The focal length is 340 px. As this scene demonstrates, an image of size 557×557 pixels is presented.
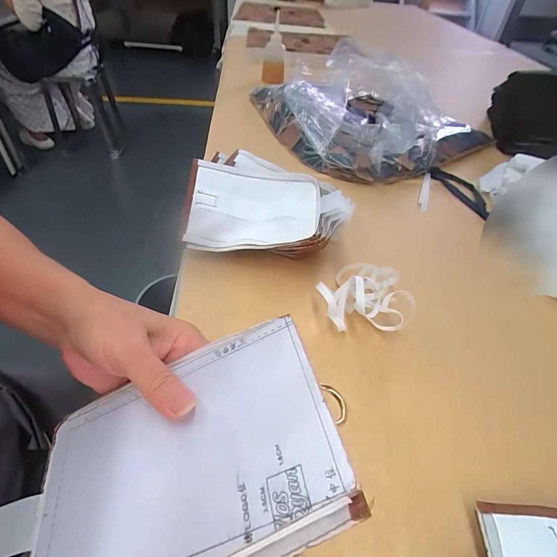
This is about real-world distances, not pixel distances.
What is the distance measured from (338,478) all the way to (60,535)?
6.41 inches

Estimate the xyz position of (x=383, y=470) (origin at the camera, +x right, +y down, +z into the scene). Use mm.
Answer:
(90, 165, 292)

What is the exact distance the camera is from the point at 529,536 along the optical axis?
25.5cm

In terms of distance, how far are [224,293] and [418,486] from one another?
0.997ft

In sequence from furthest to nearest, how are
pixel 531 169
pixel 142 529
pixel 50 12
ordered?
pixel 50 12
pixel 531 169
pixel 142 529

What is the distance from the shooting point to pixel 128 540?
0.568 ft

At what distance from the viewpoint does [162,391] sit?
20.4 centimetres

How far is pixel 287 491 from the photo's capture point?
0.522ft

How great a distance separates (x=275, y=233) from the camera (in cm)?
44.3

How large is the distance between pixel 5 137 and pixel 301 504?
7.285ft

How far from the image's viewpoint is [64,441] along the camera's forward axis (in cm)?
22.9

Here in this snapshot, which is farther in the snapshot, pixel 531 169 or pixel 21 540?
pixel 531 169

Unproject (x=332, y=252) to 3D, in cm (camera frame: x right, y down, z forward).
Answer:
(7.7, -3.8, 48.7)

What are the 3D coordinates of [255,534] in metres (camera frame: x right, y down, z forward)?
(-0.011, 0.115, 0.153)

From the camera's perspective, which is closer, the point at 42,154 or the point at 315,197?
the point at 315,197

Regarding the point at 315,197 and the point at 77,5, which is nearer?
the point at 315,197

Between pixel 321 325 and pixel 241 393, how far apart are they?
211 mm

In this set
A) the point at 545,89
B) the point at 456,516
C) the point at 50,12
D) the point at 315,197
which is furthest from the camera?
the point at 50,12

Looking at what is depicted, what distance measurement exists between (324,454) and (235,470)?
4.8 cm

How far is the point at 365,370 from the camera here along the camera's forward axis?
0.357m

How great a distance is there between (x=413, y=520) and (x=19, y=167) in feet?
7.619

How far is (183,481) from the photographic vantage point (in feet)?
0.591

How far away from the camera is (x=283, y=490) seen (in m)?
0.160
